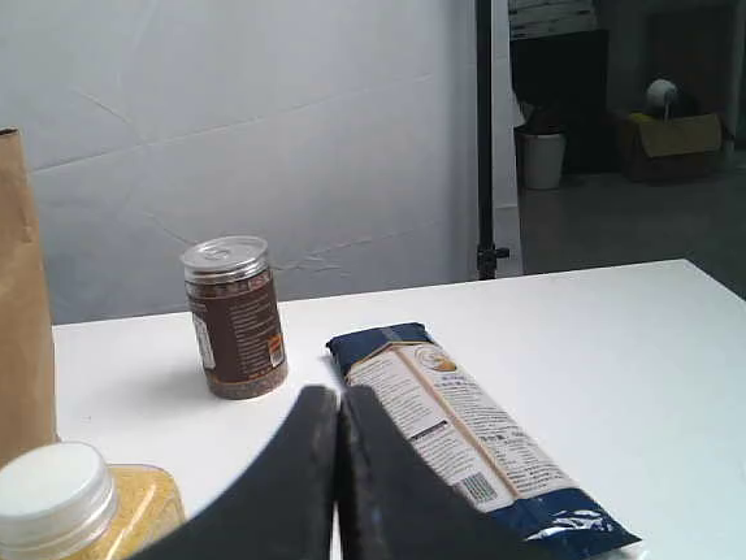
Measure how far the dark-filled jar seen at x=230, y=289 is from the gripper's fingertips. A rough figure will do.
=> 393 millimetres
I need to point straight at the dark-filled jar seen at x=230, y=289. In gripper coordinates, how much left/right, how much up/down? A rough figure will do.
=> 75 millimetres left, 106 millimetres down
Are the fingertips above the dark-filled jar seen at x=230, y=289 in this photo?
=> no
